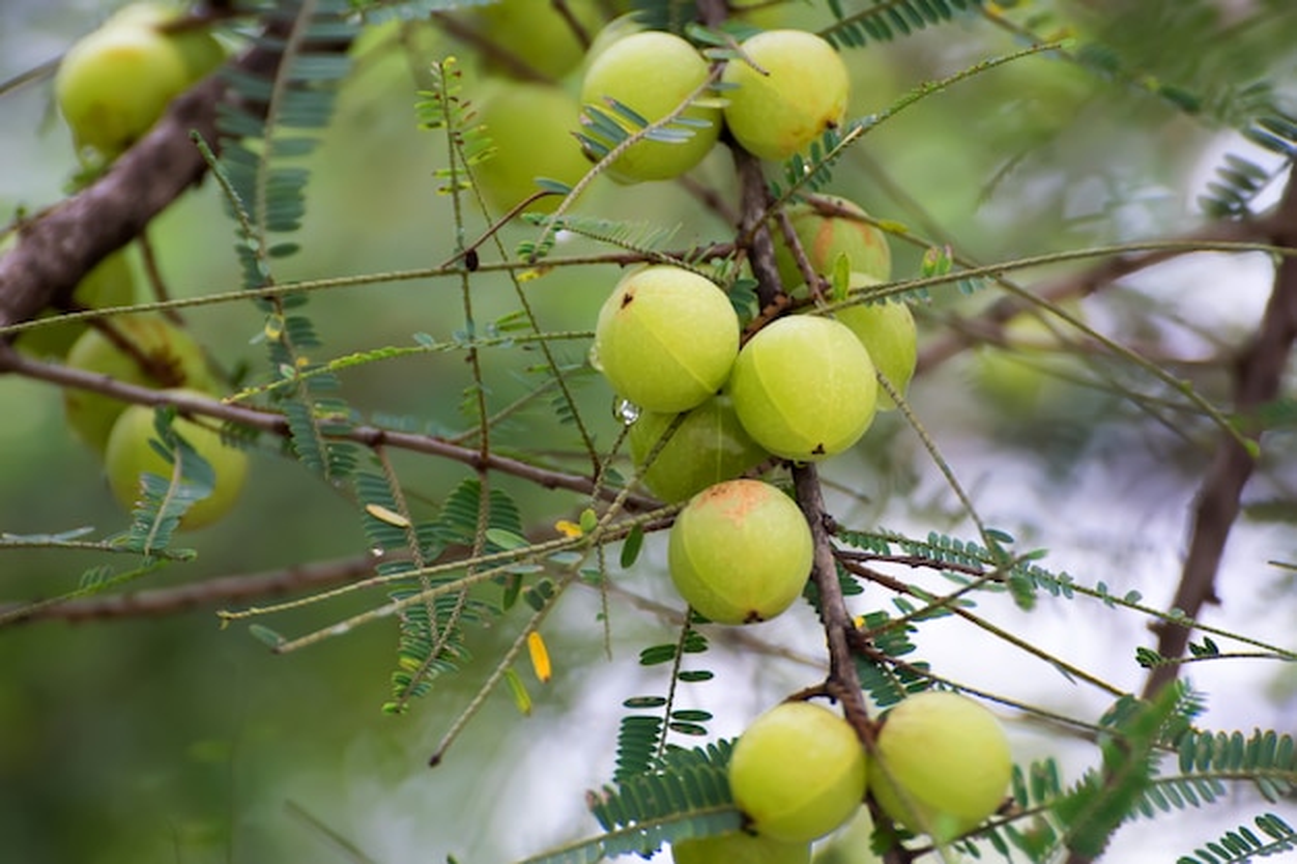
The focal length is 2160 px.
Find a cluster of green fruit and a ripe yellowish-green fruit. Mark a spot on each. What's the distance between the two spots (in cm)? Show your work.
Cluster of green fruit: at (748, 407), depth ≈ 46.1 cm
Ripe yellowish-green fruit: at (941, 765), depth ≈ 41.3 cm
Difference across the image ≈ 7.7 cm
Depth difference = 46.1 − 41.3 = 4.8 cm
Distance = √(difference across the image² + depth difference²) = √(7.7² + 4.8²) = 9.1 cm
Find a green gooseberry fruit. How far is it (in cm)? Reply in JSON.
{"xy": [653, 98], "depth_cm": 52.5}
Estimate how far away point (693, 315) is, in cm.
46.2
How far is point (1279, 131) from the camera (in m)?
0.599
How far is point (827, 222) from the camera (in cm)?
53.3
